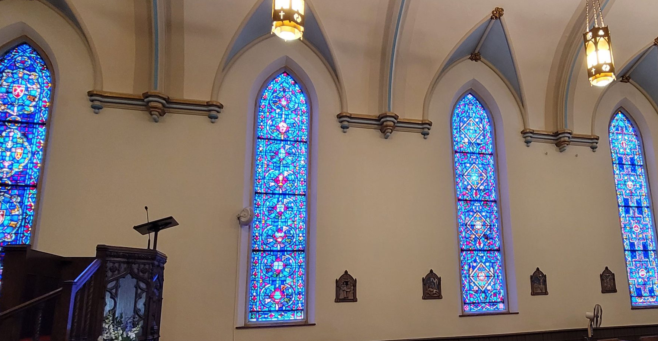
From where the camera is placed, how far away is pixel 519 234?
7976 mm

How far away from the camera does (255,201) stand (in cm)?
740

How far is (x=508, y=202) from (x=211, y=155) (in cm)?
510

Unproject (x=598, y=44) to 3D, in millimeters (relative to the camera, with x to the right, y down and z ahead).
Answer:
(3080, -1439, 5234)

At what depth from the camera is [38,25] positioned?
7318mm

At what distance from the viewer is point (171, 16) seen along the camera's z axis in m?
7.39

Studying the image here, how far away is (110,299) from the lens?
479 centimetres

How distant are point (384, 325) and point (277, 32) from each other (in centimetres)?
466

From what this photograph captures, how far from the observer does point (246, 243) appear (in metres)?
7.11

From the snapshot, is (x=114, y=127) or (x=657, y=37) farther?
(x=657, y=37)

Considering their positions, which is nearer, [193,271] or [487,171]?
[193,271]

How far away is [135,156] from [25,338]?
3192mm

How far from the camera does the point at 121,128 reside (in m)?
7.15

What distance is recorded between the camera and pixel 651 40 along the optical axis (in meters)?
8.66

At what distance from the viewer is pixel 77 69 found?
728cm

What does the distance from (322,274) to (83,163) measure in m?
3.75

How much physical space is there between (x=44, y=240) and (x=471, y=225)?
6.48 m

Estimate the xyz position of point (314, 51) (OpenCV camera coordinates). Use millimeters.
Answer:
(-227, -2007, 8148)

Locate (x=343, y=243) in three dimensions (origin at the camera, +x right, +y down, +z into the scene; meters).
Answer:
(0.24, 1.14, 7.30)

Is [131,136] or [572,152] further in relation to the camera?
[572,152]

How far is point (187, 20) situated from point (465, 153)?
5.13 metres
